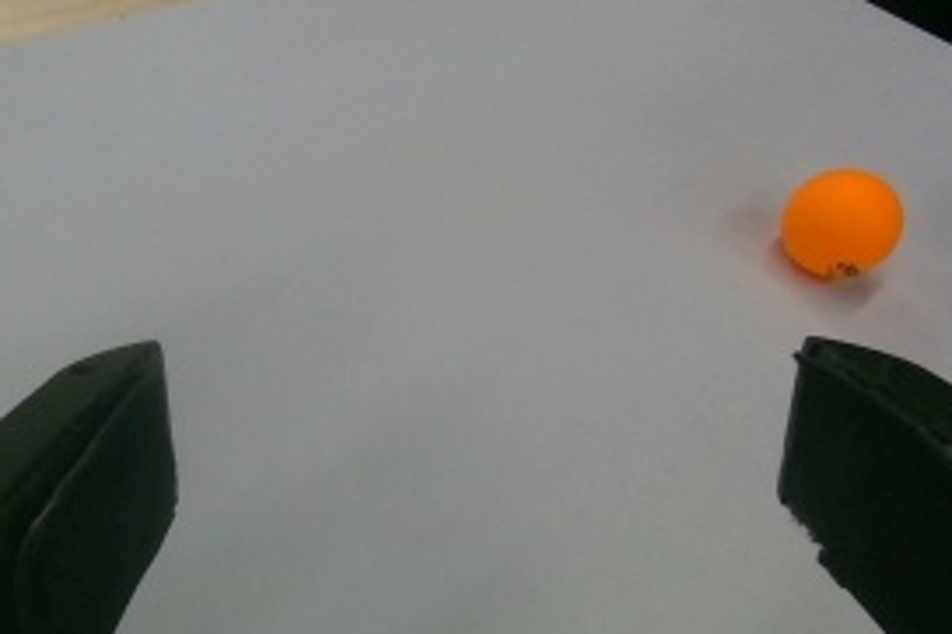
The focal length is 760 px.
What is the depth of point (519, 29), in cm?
37.8
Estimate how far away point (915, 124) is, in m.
0.372
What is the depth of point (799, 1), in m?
0.443
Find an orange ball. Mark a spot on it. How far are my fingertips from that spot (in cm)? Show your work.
Where the fingertips would meet: pixel (472, 376), depth ≈ 11.2 cm
Orange ball: pixel (841, 211), depth ≈ 26.5 cm
Ahead = object depth - fingertip depth = 26.5 - 11.2 = 15.3 cm
Right of the fingertips ≈ 14.5 cm
Down from the fingertips ≈ -4.9 cm
Straight-line distance = √(ahead² + right² + down²) = √(15.3² + 14.5² + (-4.9)²) = 21.6 cm
